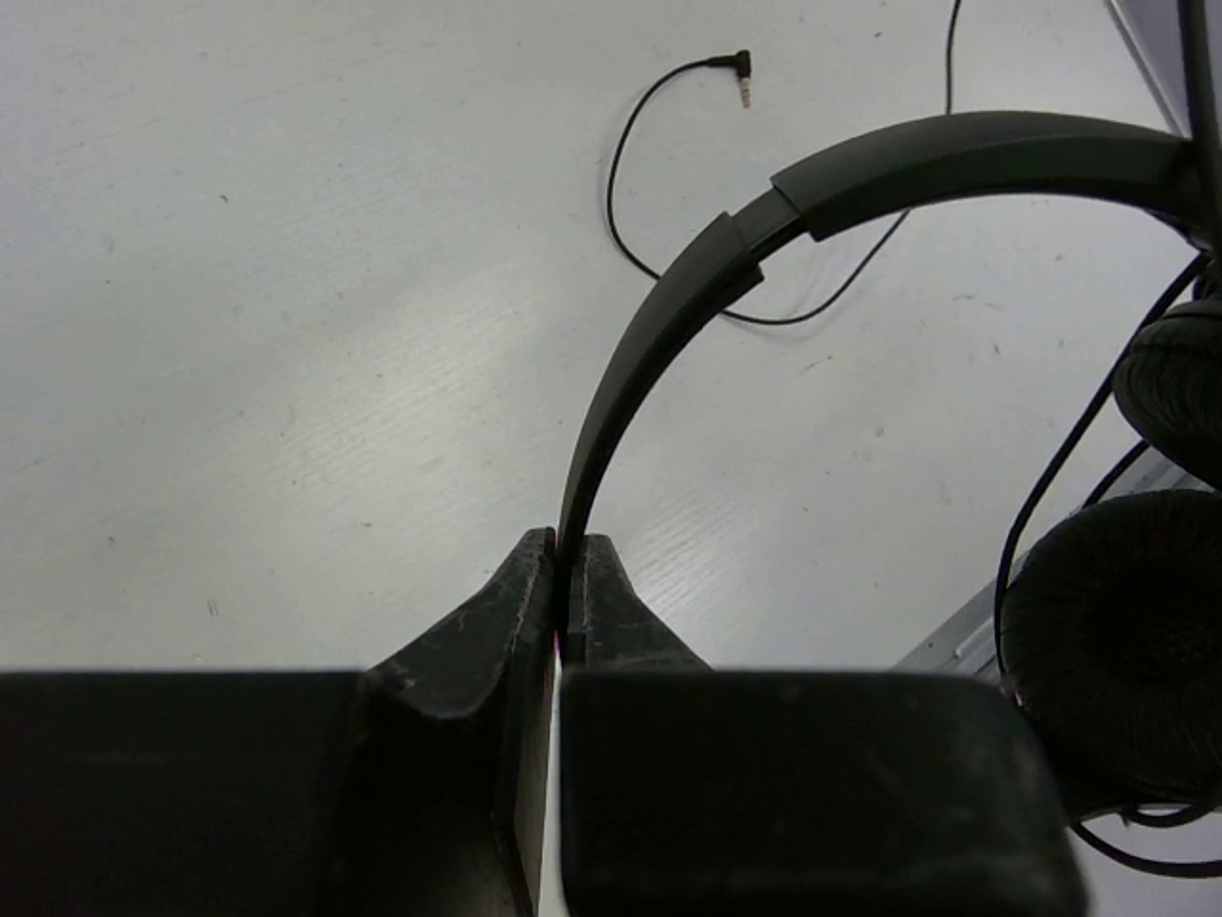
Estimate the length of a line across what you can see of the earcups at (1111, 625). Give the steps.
Real span ≈ 6.1 cm
Opposite edges: (1111, 501), (1111, 780)
Span in pixels = 780 − 501 = 279 px
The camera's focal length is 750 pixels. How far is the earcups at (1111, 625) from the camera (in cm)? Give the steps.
Depth = focal length × real span / span in pixels = 750 × 6.1 / 279 = 16.4 cm
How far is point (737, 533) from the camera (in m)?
0.37
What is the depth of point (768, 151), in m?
0.40
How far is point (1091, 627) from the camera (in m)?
0.17
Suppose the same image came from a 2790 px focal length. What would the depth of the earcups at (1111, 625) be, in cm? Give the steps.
Depth = focal length × real span / span in pixels = 2790 × 6.1 / 279 = 61.0 cm
